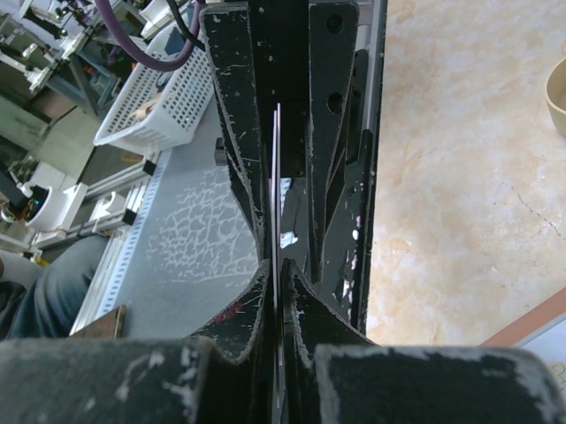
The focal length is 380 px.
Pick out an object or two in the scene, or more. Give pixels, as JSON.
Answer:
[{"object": "thin white credit card", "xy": [275, 177]}]

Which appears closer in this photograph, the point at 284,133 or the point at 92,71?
the point at 284,133

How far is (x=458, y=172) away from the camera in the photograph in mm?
368

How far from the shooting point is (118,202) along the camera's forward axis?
83.2 cm

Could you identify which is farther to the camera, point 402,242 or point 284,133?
point 402,242

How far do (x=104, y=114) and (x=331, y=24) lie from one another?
13.045 ft

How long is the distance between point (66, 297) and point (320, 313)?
87.2 centimetres

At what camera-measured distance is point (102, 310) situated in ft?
2.206

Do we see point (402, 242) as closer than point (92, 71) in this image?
Yes

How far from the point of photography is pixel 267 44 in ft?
0.591

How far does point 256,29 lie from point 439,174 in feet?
0.883

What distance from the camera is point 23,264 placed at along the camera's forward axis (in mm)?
1076

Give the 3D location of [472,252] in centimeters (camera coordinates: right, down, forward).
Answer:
(16.3, 3.4, 32.3)

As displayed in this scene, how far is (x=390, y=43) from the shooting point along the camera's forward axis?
53.0 centimetres

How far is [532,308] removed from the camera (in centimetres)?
27.2

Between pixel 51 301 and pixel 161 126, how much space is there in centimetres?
47.9

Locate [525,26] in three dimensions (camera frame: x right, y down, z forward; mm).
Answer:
(258, -197, 397)

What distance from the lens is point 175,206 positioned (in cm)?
68.2
